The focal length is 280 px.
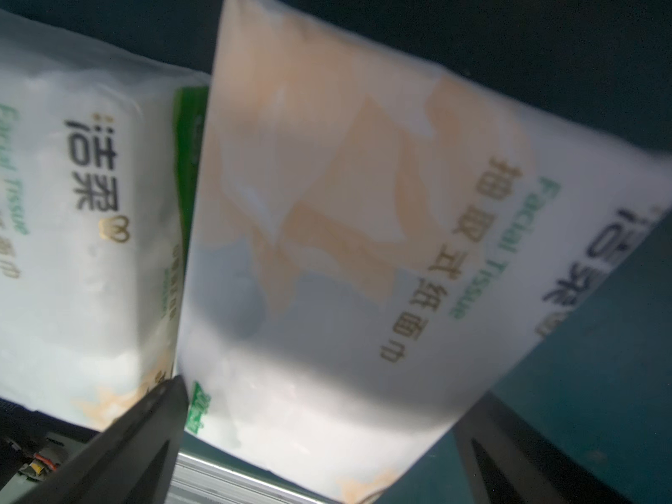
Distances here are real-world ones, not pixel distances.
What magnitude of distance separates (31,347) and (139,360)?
0.111ft

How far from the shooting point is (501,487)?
8.4 cm

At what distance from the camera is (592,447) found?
6.49 inches

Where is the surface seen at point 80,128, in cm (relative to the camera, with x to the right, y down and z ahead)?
(-5.6, -2.5, 5.5)

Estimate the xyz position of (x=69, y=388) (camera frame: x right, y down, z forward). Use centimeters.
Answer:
(-9.7, 4.6, 9.6)

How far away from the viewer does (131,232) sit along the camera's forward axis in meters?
0.070

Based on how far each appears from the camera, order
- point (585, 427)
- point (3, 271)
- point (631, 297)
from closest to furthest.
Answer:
point (3, 271) → point (631, 297) → point (585, 427)

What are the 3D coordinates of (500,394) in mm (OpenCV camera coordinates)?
(82, 67, 154)

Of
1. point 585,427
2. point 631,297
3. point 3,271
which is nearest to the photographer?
point 3,271

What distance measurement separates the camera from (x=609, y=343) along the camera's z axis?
0.134 meters

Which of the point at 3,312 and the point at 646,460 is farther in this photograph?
the point at 646,460

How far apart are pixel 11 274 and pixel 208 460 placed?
0.662 ft

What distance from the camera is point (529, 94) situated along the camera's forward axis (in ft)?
0.290

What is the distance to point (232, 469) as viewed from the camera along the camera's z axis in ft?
0.710

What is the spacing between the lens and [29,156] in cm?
5.7

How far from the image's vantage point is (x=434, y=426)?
0.092m

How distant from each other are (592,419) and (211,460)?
0.240m

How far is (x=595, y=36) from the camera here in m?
0.083

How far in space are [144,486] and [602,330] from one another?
0.578 feet

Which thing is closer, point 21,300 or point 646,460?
point 21,300

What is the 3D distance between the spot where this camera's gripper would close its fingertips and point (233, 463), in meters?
0.167

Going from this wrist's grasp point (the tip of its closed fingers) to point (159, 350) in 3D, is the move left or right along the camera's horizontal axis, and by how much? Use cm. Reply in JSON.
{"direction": "left", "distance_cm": 6.0}

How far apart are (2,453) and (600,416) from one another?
41.2 centimetres

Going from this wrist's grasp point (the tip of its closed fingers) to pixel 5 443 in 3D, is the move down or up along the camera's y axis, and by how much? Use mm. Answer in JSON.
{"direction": "down", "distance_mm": 101}

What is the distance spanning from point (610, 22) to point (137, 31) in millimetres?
140

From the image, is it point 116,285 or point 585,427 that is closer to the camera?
point 116,285

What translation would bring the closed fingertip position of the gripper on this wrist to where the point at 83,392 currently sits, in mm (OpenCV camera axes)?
(-84, 2, 1)
